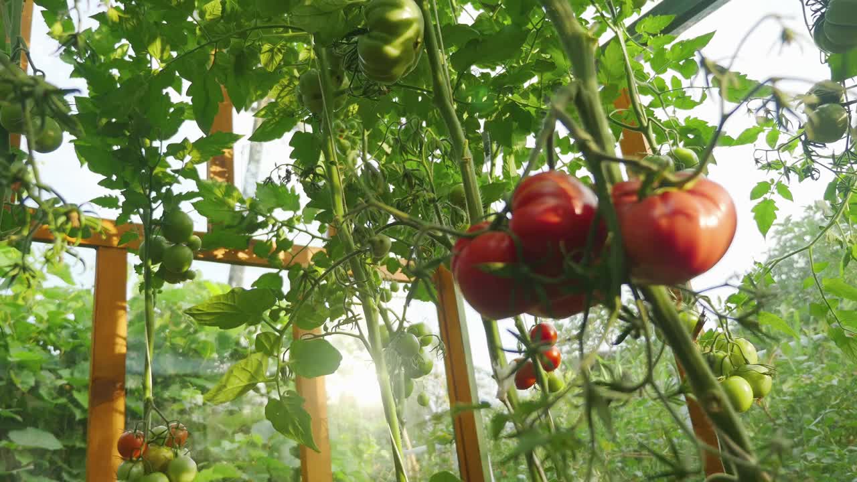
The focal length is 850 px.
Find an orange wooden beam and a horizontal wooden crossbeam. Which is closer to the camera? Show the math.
Orange wooden beam: at (696, 412), depth ≈ 146.1 cm
Horizontal wooden crossbeam: at (208, 256), depth ≈ 199.9 cm
Compare the depths: 146.1 < 199.9
Answer: orange wooden beam
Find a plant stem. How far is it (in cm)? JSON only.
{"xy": [147, 323], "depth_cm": 130.9}
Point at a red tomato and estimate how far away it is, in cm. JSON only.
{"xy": [556, 232], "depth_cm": 52.5}
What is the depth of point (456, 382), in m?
2.283
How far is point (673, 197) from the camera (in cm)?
50.9
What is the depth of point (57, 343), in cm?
181.9
